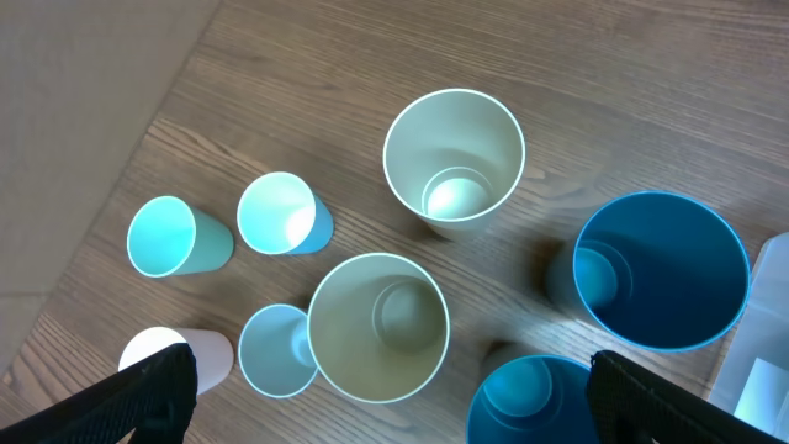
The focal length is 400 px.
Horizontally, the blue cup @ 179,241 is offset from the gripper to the left.
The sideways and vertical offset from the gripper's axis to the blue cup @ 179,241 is 24cm to the left and 14cm down.
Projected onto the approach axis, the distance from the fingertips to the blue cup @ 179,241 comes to 32cm.
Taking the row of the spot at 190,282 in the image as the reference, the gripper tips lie below it.
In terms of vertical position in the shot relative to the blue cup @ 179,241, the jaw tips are further down.
